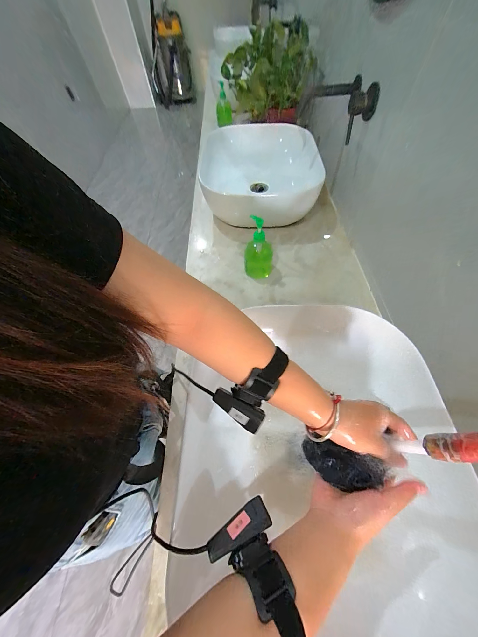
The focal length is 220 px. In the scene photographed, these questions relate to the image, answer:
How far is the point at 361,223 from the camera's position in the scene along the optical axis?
32.18 inches

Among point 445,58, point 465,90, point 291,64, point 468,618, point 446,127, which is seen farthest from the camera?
point 291,64

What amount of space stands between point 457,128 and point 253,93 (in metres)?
0.666

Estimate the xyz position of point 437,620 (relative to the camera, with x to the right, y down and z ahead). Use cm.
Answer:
(23.9, 36.3, 25.1)

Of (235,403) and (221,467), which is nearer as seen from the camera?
(235,403)

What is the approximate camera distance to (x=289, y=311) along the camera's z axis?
444 mm

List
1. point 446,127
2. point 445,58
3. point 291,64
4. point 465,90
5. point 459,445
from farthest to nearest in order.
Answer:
point 291,64 > point 446,127 > point 465,90 > point 445,58 > point 459,445

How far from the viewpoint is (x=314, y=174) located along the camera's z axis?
2.717 ft

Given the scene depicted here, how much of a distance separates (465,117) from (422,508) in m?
0.851

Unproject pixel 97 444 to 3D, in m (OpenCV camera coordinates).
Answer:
(-0.183, 0.165, 0.294)

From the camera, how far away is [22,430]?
25.4 cm

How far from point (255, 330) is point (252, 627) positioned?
9.59 inches

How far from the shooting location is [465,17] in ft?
1.239

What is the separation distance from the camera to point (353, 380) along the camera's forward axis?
0.451 meters

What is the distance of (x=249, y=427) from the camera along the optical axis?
0.276m

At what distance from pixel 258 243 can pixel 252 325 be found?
38.0cm

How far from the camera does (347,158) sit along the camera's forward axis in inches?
28.11

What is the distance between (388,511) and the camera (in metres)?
0.229

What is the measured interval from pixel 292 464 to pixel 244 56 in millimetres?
1383

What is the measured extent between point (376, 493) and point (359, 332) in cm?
26.7

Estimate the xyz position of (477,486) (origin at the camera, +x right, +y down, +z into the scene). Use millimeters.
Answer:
(313, 221, 278)

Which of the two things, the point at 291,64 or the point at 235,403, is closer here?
the point at 235,403
